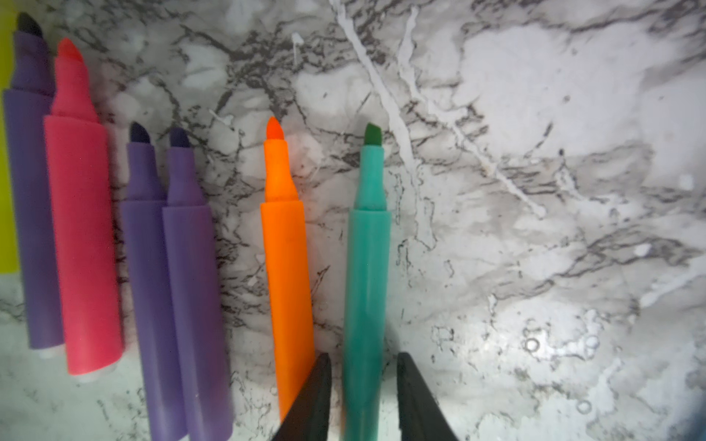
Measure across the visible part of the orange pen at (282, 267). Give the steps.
Real span ~ 1.4 cm
Edges: (266, 269), (307, 266)
Apparent span = sqrt((307 - 266)**2 + (269 - 266)**2) = 41 px
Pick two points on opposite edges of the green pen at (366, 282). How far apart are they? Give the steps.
Real span ~ 1.4 cm
Edges: (346, 281), (386, 284)
Apparent span = sqrt((386 - 346)**2 + (284 - 281)**2) = 40 px
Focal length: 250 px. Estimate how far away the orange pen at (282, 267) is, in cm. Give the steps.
Depth = focal length * real span / apparent span = 250 * 1.4 / 41 = 8.5 cm
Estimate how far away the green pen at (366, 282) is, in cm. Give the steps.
Depth = focal length * real span / apparent span = 250 * 1.4 / 40 = 8.8 cm
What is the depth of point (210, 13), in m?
0.089
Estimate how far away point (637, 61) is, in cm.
7.7
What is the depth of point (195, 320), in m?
0.094
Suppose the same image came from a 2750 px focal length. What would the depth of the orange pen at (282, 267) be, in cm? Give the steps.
Depth = focal length * real span / apparent span = 2750 * 1.4 / 41 = 93.9 cm
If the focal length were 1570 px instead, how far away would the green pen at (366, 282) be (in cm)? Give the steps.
Depth = focal length * real span / apparent span = 1570 * 1.4 / 40 = 55.0 cm
